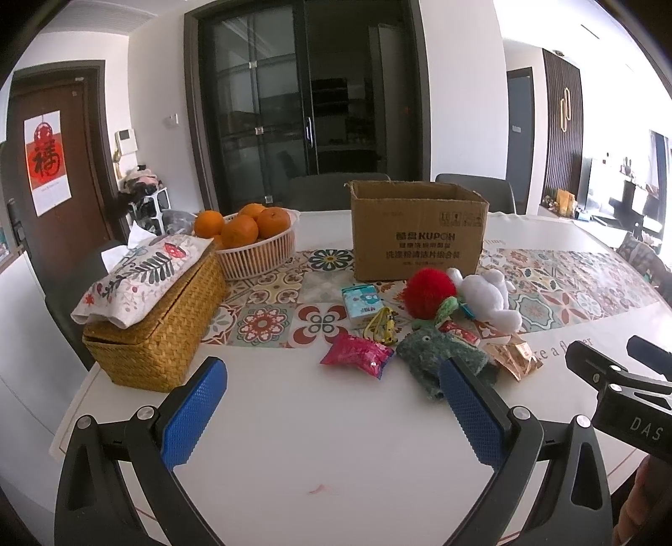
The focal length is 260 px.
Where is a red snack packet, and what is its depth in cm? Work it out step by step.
Position in the image: (348, 349)
Opposite edges: (330, 347), (386, 364)
Size in the image = sqrt((386 - 330)**2 + (364 - 347)**2) = 59 px
Physical size ~ 7.2 cm
Distance = focal length * physical size / size in the image = 260 * 7.2 / 59 = 31.7 cm
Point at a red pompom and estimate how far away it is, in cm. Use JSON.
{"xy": [428, 287], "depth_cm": 33.2}
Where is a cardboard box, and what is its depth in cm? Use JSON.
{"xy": [407, 226], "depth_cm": 39.1}
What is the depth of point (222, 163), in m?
1.579
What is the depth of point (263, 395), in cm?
27.9
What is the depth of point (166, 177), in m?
1.507
